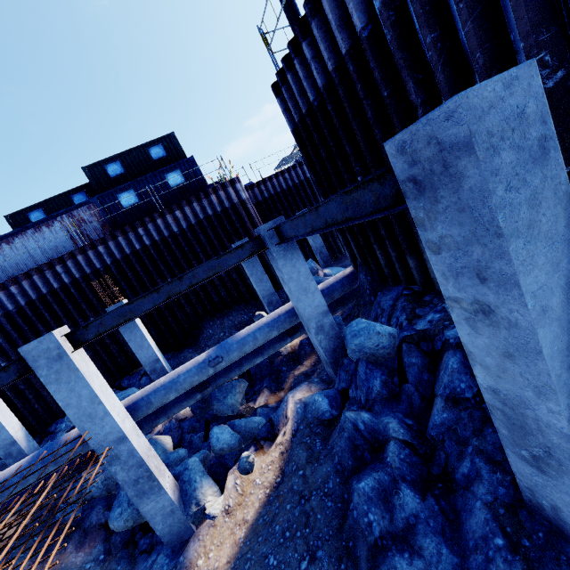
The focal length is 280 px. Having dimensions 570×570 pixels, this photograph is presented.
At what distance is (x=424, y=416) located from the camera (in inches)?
183

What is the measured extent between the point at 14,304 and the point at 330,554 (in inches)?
638

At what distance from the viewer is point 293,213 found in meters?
20.7

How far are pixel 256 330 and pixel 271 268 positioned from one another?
8.17m

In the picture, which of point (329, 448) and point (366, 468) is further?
point (329, 448)

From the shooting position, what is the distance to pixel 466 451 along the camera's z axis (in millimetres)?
3471

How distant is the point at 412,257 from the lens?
6168 millimetres

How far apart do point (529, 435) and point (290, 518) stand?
3.66m

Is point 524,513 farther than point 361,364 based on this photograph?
No

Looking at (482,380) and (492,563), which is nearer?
(482,380)

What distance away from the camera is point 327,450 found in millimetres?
5012

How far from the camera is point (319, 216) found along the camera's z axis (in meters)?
4.08

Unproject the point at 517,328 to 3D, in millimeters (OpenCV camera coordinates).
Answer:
(1479, 274, 1810)

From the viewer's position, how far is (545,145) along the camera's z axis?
1.64 meters

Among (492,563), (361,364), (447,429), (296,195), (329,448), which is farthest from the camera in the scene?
(296,195)

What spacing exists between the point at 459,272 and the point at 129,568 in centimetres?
901

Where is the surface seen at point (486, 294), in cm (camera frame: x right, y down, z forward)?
(134, 6, 189)

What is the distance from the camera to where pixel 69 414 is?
5406 mm

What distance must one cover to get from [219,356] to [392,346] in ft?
15.9

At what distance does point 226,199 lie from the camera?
1543 cm

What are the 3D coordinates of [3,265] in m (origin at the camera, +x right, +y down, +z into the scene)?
(-14.57, -0.99, 14.73)

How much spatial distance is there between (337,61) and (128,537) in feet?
38.0

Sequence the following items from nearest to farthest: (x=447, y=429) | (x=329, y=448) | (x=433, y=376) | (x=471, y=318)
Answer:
(x=471, y=318)
(x=447, y=429)
(x=433, y=376)
(x=329, y=448)
